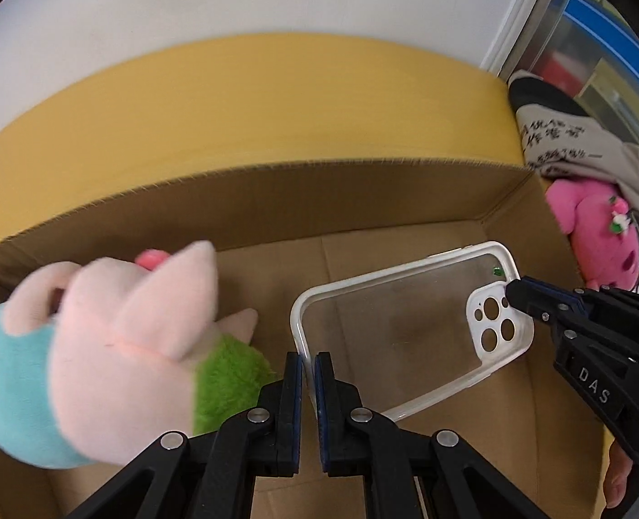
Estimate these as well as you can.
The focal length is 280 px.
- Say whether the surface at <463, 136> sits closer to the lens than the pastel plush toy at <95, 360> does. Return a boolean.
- false
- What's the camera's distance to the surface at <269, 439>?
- 6.6 cm
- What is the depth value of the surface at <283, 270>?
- 19.3 cm
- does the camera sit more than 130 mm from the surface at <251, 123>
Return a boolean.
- true
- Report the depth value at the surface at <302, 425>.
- 14.8 cm
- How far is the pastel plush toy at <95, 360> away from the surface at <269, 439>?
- 6.9 cm
